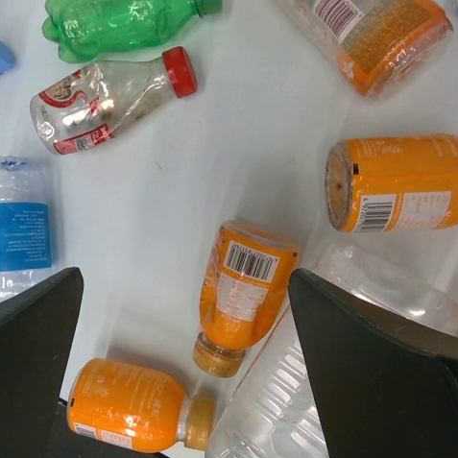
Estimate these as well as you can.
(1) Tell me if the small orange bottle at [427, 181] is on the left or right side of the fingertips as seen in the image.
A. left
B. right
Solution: B
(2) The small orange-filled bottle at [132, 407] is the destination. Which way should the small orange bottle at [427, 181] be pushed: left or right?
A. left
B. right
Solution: A
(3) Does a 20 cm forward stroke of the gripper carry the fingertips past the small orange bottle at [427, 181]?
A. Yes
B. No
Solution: A
